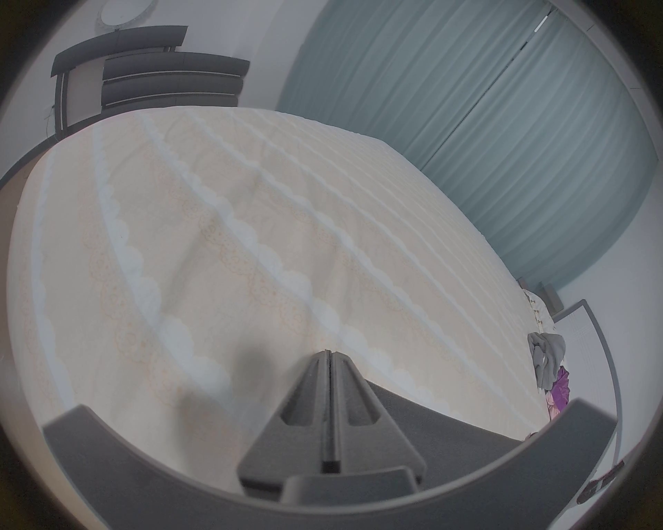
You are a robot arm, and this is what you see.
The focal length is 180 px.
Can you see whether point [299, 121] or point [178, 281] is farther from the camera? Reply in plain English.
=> For point [299, 121] versus point [178, 281], the deeper object is point [299, 121].
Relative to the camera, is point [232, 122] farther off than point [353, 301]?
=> yes
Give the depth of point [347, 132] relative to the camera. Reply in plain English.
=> The distance between the camera and point [347, 132] comes out to 62.3 centimeters.
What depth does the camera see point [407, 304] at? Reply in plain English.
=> Seen from the camera, point [407, 304] lies at a depth of 17.3 centimeters.
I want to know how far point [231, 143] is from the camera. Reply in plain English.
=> The z-distance from the camera to point [231, 143] is 19.6 centimeters.
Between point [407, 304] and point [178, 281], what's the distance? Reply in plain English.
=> The Euclidean distance from point [407, 304] to point [178, 281] measures 19.2 centimeters.
